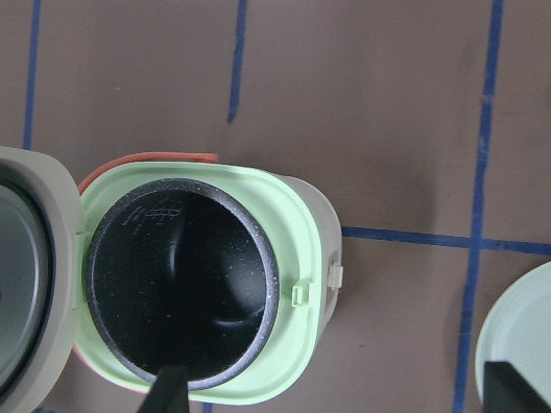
**How far does the camera sit from the spot at pixel (156, 35)? I need it in metres. A rough figure will do. Answer in JSON.**
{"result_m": 0.52}

**Compare the depth of the spot at pixel (43, 301) and the spot at pixel (413, 290); which is closer to the camera? Answer in JSON.**
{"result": "spot at pixel (43, 301)"}

**Which sits in front relative to the camera, the spot at pixel (377, 360) or the spot at pixel (305, 328)? Answer in JSON.**
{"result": "spot at pixel (305, 328)"}

**Not the pixel distance, the real one: how far is the spot at pixel (262, 409) from the spot at pixel (377, 360)? I need it in metres. A rough figure will do. Answer in JSON.**
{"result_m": 0.13}

